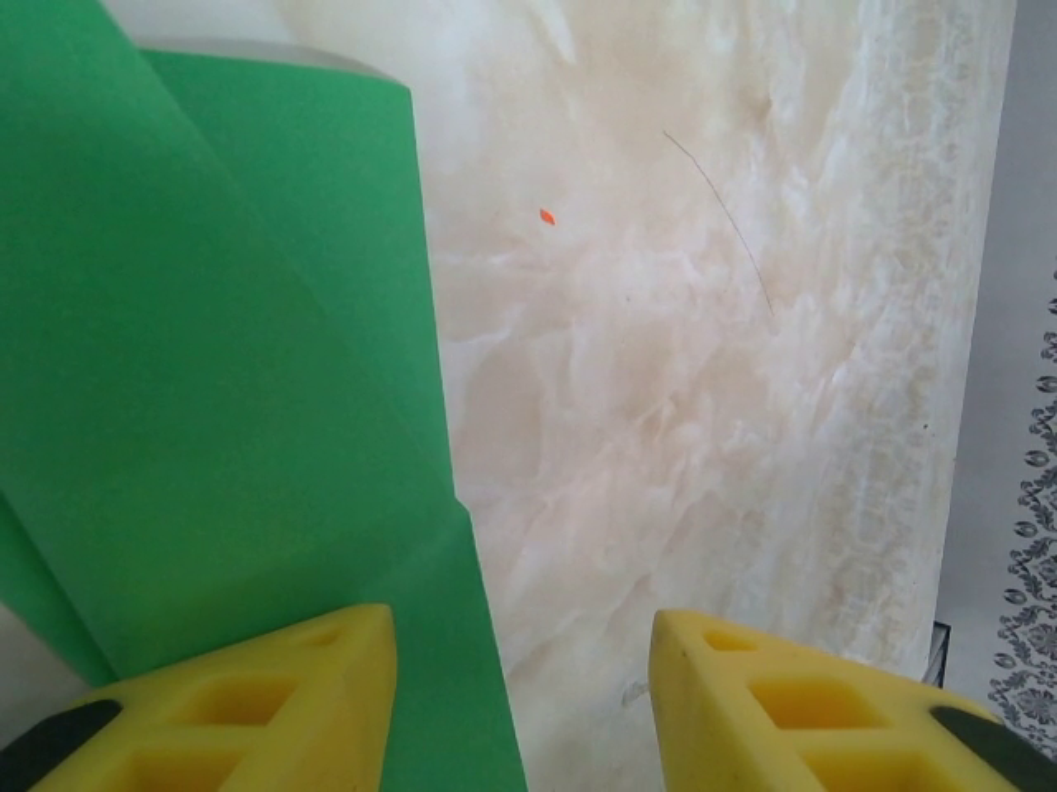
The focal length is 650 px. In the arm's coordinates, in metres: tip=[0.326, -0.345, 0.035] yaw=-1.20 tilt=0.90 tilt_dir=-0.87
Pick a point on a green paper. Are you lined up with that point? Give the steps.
Green paper: pixel (222, 477)
Going straight down, the gripper lands at: (448, 603)
Error right in the picture ≈ -0.034 m
Error up in the picture ≈ 0.028 m
Picture right, in the arm's axes = (cos(yaw), sin(yaw)) = (cos(-1.20), sin(-1.20)) = (0.362, -0.932)
Picture up, in the arm's axes = (-sin(yaw), cos(yaw)) = (0.932, 0.362)
Move = error right * picture right + error up * picture up = -0.034 * (0.362, -0.932) + 0.028 * (0.932, 0.362) = (0.014, 0.042) m
Goal = tip + move = (0.326, -0.345) + (0.014, 0.042) = (0.340, -0.303) m
Length of the move = sqrt(0.014^2 + 0.042^2) = 0.044 m
Lined up (within 0.02 m)? 0.044 >= 0.02, so no
